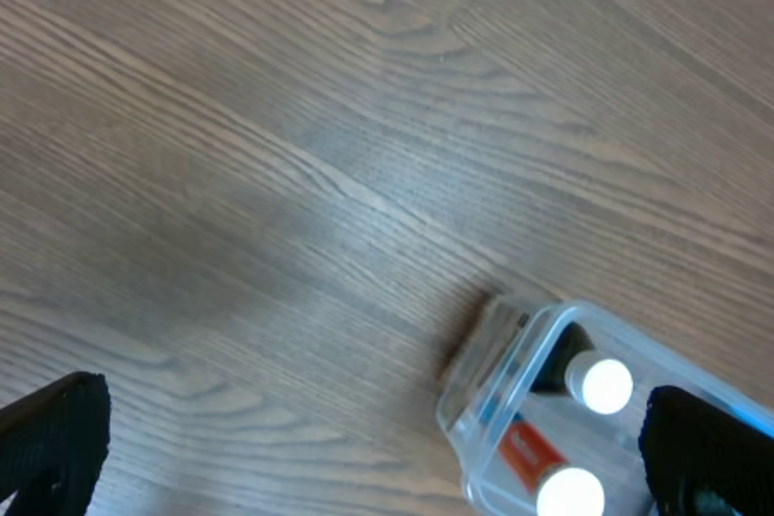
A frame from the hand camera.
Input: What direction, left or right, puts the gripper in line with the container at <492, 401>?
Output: right
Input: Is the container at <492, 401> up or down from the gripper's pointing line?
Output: down
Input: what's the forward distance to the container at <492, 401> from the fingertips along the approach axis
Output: 178 mm
